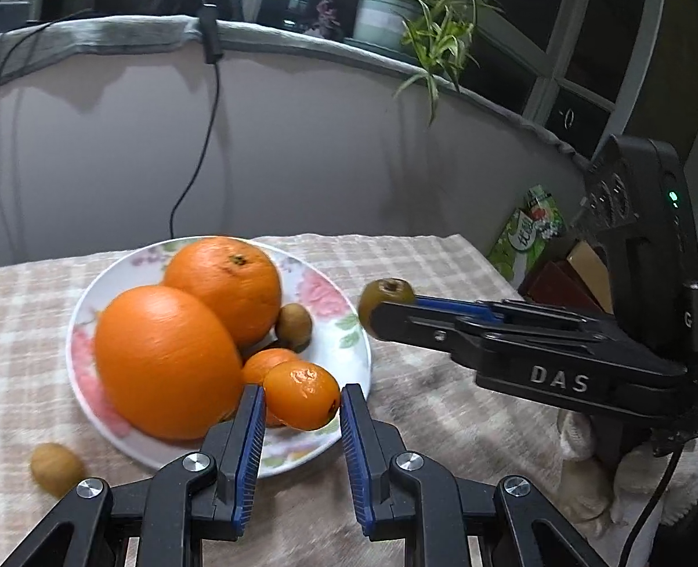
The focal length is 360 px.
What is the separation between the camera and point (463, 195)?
670 millimetres

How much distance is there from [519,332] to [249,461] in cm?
10.4

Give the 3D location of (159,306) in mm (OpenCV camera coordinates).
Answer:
(-78, 9, 134)

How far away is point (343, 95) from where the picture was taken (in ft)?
1.388

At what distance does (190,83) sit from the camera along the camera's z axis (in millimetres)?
321

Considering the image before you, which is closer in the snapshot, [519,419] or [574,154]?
[519,419]

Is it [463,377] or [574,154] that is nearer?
[463,377]

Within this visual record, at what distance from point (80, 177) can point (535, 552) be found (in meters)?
0.473

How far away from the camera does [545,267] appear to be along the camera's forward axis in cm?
75.3

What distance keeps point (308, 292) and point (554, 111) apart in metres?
2.138

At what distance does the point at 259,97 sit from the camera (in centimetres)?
37.4

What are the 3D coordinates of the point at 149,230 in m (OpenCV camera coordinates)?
(-0.257, -0.073, 0.411)

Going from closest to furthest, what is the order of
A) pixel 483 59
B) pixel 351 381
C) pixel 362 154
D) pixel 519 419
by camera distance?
1. pixel 351 381
2. pixel 519 419
3. pixel 362 154
4. pixel 483 59

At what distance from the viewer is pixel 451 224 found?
0.711 metres

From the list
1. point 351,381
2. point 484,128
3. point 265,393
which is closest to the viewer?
point 265,393

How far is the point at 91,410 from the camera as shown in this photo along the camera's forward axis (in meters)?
0.124

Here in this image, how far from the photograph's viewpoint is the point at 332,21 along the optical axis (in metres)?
0.929

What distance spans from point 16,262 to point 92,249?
120 mm

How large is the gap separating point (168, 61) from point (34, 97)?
15.6 cm

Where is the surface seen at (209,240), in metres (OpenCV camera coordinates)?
(-0.083, -0.026, 0.200)

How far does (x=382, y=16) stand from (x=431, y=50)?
176 millimetres

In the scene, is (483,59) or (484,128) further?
(483,59)

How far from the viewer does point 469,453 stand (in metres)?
0.212
